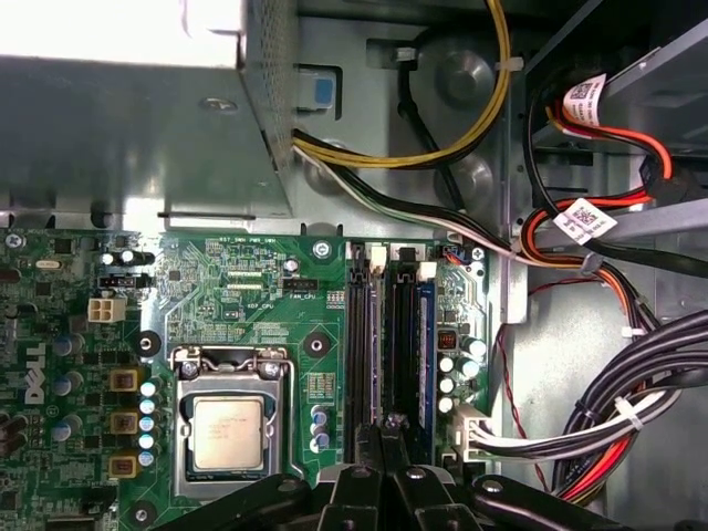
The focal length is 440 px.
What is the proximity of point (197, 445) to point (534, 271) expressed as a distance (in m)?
0.179

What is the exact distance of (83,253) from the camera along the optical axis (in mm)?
190

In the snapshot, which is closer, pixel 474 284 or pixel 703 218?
pixel 703 218

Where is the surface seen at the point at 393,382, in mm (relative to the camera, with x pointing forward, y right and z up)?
(195, 17, -50)

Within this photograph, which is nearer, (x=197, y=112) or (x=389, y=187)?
(x=197, y=112)

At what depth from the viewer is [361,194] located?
0.639 feet

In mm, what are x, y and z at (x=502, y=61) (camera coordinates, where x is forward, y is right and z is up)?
(159, 55, 77)

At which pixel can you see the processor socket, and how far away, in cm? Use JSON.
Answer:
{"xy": [226, 430], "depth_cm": 18.9}

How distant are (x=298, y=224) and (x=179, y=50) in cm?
14.7

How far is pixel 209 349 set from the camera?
0.193m

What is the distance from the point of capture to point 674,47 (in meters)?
0.125

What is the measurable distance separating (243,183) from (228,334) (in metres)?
0.088

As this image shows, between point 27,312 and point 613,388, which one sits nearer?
point 613,388

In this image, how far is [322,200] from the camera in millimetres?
207

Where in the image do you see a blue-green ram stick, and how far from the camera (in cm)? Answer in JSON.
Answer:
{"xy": [426, 328], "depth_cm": 18.9}

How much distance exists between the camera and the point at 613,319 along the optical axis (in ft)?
0.752

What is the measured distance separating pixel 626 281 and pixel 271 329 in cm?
15.5

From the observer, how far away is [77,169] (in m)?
0.117

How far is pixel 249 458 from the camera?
0.190m
